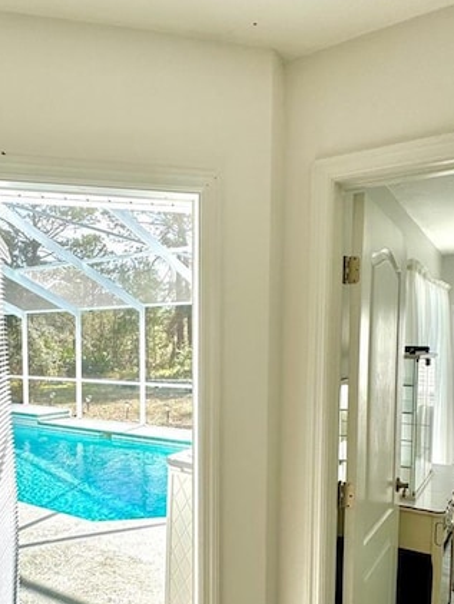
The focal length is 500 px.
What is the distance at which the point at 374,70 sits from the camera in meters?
1.63

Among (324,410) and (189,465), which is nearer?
(324,410)

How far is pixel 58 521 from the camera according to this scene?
4.45 m

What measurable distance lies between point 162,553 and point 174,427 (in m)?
4.11

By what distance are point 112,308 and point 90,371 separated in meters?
1.27

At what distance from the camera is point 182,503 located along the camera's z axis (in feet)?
8.31

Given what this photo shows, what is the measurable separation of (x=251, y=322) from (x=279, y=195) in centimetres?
43

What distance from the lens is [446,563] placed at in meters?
3.19

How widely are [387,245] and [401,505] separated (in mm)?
1335

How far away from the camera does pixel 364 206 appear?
70.4 inches

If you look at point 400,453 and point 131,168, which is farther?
point 400,453

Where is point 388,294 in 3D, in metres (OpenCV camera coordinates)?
(0.67, -0.01, 2.14)

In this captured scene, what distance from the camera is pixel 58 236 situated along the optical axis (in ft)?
20.3

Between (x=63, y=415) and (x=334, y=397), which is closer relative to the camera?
(x=334, y=397)

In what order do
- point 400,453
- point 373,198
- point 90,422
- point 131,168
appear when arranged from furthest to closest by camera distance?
point 90,422
point 400,453
point 373,198
point 131,168

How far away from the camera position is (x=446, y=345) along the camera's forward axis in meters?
5.30

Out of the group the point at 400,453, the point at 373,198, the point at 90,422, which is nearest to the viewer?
the point at 373,198

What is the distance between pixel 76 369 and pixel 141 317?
168 cm

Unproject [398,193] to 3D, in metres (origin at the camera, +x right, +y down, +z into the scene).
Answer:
(1.05, -0.63, 3.28)

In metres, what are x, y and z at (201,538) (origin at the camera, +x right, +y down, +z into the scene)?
(-0.08, 0.76, 1.48)

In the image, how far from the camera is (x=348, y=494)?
165 cm

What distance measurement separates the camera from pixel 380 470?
1.98 meters

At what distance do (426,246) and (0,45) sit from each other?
13.3 ft
